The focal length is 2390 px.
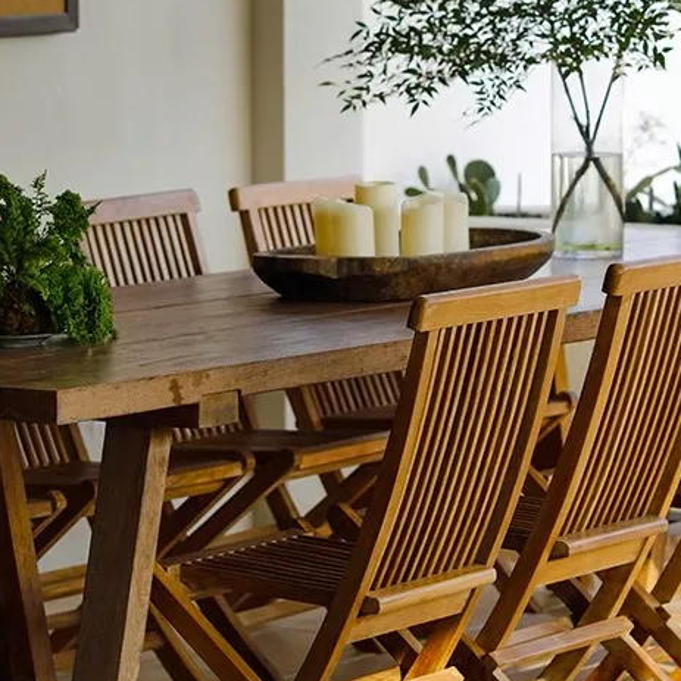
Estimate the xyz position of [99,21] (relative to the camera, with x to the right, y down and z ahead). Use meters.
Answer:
(-0.64, -0.85, 6.39)

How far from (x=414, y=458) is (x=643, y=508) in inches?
31.0

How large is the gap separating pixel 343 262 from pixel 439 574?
94 cm

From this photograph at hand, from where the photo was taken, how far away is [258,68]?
6.86 m

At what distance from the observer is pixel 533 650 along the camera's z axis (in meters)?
4.29

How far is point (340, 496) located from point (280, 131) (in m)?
1.84

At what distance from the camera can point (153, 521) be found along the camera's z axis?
3.92 metres

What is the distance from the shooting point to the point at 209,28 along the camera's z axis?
6725mm

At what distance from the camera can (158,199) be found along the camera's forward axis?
579cm

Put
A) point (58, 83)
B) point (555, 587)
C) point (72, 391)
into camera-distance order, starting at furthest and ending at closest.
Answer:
point (58, 83) > point (555, 587) > point (72, 391)

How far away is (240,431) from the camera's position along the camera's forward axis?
5725 millimetres

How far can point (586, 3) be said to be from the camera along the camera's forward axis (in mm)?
5257

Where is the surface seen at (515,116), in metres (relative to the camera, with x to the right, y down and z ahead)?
(0.58, -0.74, 7.96)

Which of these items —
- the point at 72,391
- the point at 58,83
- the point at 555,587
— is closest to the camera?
the point at 72,391

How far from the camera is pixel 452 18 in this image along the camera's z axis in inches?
218

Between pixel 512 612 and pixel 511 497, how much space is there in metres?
0.26

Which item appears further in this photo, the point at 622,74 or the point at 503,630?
the point at 622,74

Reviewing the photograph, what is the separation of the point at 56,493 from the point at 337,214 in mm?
814

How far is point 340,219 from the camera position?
4.89 meters

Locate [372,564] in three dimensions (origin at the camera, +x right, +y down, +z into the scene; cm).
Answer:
(5, 36, 386)

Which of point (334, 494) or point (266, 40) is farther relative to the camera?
point (266, 40)

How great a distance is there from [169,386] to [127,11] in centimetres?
285
